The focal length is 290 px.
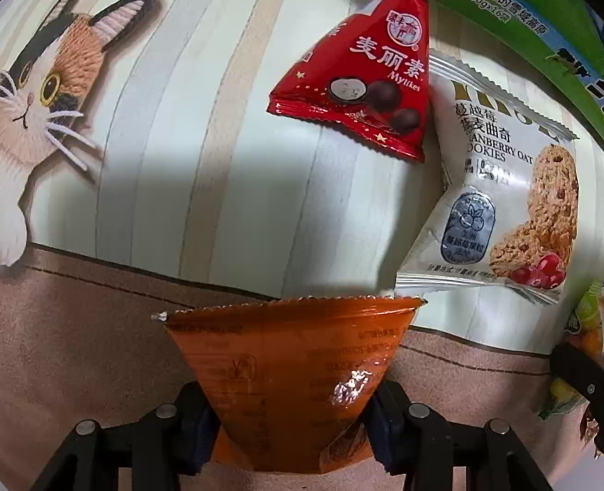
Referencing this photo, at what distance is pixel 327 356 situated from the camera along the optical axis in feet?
0.228

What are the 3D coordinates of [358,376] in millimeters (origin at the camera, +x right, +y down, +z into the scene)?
(16, 35, 70)

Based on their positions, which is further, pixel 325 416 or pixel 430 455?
pixel 325 416

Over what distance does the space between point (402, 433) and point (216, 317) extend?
2.35 inches

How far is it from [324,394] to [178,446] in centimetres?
4.3

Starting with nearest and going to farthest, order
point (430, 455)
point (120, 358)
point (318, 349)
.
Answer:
point (430, 455)
point (318, 349)
point (120, 358)

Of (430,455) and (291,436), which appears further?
(291,436)

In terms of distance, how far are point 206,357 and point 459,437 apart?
0.247 feet

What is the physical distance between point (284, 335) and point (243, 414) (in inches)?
1.15

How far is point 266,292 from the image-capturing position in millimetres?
109

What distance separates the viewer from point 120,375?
98 millimetres

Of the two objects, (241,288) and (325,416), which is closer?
(325,416)

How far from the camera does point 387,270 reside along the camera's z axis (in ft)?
0.370

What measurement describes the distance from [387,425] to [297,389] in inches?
1.08

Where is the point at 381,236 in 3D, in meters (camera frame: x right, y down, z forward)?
(0.032, -0.004, 0.112)

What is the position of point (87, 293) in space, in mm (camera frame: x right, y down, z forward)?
(-98, 19, 102)

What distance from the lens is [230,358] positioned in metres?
0.069

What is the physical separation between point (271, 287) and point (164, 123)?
0.082 metres

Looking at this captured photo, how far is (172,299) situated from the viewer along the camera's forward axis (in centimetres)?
10.5

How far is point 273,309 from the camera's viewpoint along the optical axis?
6.9 centimetres

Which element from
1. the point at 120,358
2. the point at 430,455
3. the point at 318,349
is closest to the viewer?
the point at 430,455

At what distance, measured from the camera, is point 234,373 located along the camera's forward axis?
69 mm

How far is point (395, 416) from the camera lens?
0.217ft
